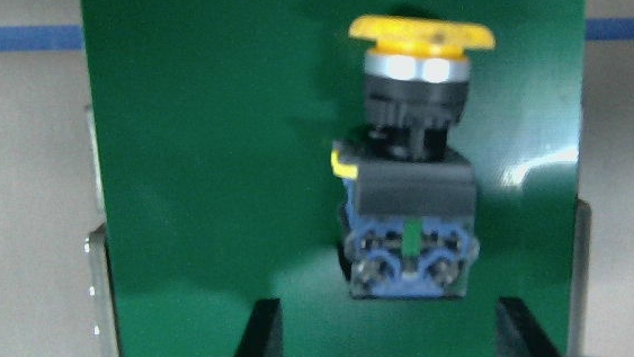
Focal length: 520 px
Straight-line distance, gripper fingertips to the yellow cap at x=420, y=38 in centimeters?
9 cm
